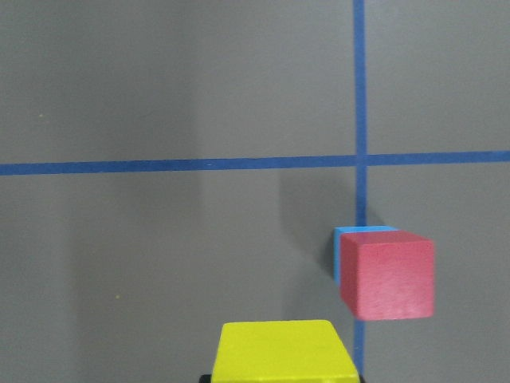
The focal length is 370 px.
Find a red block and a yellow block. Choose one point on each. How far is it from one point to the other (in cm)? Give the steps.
Red block: pixel (386, 278), depth ≈ 24.7 cm
Yellow block: pixel (279, 351), depth ≈ 13.8 cm
Offset in the image plane ≈ 7.9 cm
Depth offset = 24.7 - 13.8 = 10.9 cm
Straight-line distance = √(offset in the image plane² + depth offset²) = √(7.9² + 10.9²) = 13.5 cm
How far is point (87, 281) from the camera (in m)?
0.337
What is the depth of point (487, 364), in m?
0.344
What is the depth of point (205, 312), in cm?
34.0
